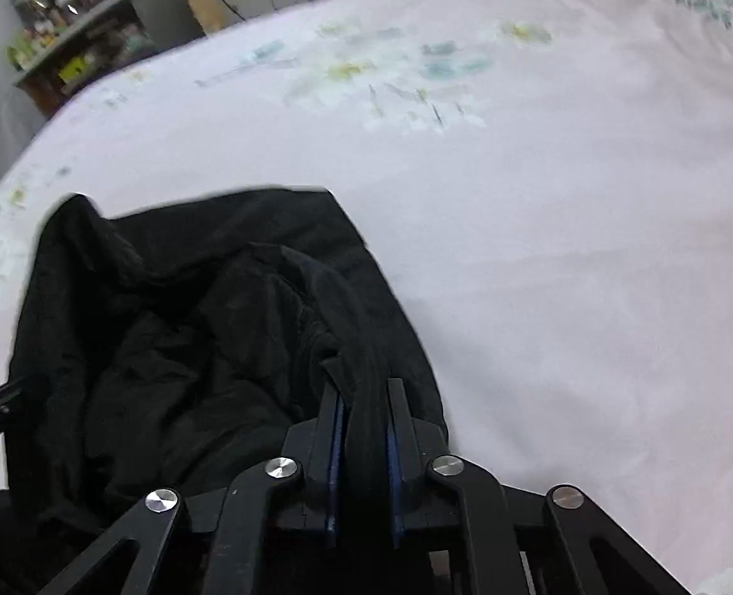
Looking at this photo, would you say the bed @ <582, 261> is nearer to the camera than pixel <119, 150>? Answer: yes
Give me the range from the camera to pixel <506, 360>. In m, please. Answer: About 0.179 metres from the camera.
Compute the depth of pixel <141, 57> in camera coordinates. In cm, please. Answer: Its depth is about 102.0 centimetres.
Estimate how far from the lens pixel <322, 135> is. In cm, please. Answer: Approximately 31.4 centimetres.
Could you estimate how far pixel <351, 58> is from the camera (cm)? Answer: It's 39.8 centimetres away.
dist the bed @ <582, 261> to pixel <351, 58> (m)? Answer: That's roughly 0.360 metres.
